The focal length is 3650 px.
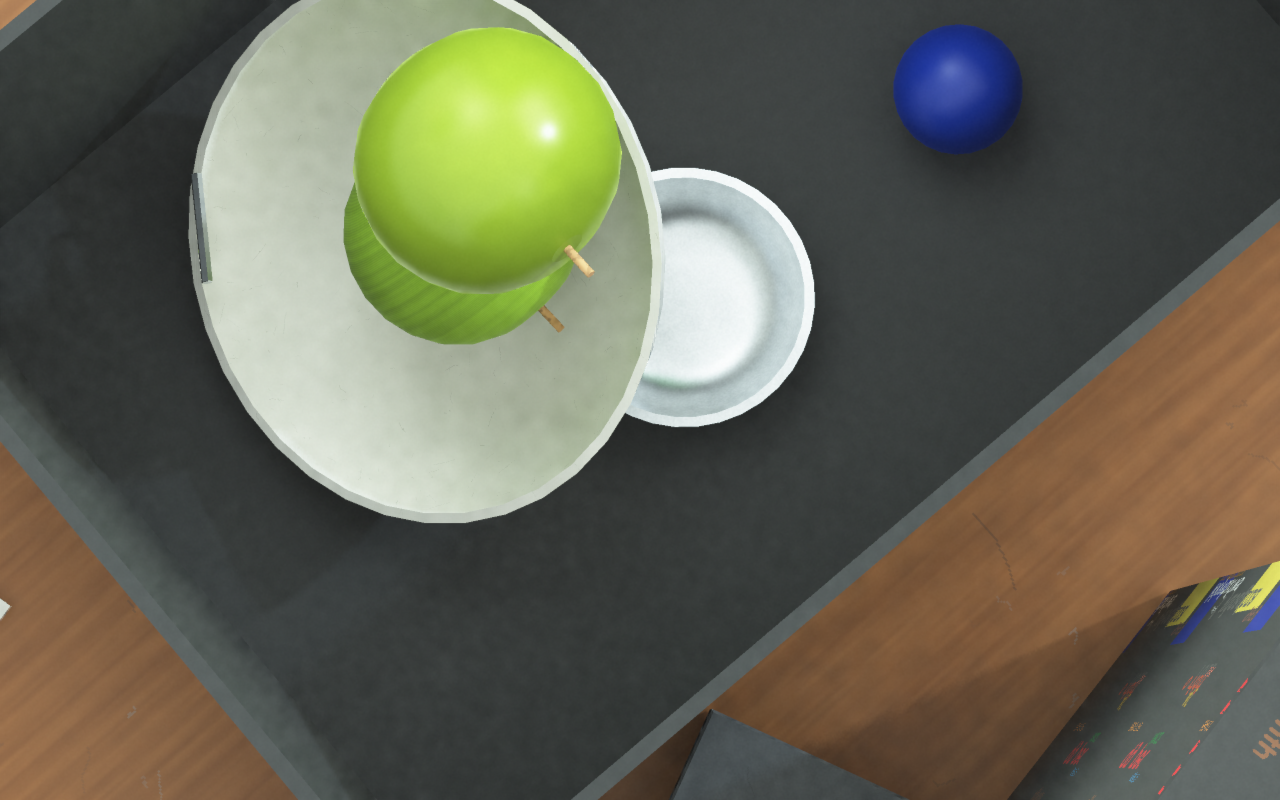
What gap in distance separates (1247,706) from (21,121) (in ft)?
1.36

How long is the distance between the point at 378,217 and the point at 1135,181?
0.27 m

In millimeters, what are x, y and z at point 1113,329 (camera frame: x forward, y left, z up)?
(1139, -148, 22)

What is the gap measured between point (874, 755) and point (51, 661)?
25.7 centimetres

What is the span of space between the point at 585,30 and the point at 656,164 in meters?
0.05

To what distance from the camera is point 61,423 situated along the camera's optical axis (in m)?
1.13

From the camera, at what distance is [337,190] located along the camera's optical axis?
1.13 meters

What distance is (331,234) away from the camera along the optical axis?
1.14 meters

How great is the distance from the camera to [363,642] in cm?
113.0

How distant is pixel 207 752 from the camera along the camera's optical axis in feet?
3.71

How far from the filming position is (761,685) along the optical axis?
1132 millimetres

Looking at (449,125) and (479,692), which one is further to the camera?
(479,692)

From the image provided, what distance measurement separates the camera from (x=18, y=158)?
3.564 ft

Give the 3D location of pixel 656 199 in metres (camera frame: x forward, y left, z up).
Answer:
(1.046, -0.005, 0.057)

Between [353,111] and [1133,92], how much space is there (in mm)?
244

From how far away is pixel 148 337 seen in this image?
1.14m

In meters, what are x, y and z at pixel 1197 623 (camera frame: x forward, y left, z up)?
(1.003, -0.153, -0.061)

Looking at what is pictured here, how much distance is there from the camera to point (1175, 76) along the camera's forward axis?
1146 mm

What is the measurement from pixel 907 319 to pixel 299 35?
20.8 cm
